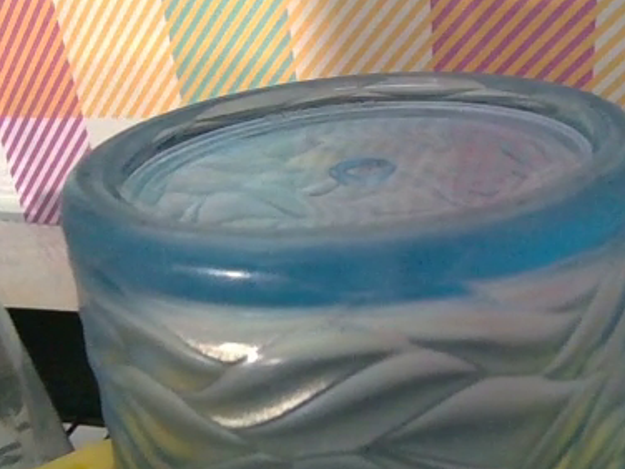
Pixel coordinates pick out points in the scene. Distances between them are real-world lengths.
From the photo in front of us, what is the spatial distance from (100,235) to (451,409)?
40mm

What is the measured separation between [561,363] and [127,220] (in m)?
0.047

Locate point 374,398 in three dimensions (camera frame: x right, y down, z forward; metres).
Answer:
(0.006, 0.016, 0.062)

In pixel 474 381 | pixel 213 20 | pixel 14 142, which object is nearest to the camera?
pixel 474 381

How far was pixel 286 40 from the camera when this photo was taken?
399mm

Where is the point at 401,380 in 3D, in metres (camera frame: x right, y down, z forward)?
(0.008, 0.014, 0.061)

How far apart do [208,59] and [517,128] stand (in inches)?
13.82

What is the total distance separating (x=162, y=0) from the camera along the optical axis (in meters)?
0.422

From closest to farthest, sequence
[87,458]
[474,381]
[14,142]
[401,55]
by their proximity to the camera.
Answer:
[474,381] < [87,458] < [401,55] < [14,142]

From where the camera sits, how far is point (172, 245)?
2.57 inches

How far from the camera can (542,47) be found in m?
0.340

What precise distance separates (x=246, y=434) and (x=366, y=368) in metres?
0.014

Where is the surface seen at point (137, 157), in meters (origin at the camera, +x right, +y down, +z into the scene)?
(-0.024, -0.011, 0.095)

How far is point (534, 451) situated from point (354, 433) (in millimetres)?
19

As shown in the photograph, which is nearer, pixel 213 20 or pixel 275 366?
pixel 275 366

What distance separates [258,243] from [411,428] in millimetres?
23

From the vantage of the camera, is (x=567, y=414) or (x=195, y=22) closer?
(x=567, y=414)

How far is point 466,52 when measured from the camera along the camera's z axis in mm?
358

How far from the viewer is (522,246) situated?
61 mm

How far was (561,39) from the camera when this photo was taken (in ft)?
1.096

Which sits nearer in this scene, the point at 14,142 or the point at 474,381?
the point at 474,381

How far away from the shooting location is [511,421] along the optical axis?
0.209 feet

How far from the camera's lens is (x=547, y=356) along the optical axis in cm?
6.4
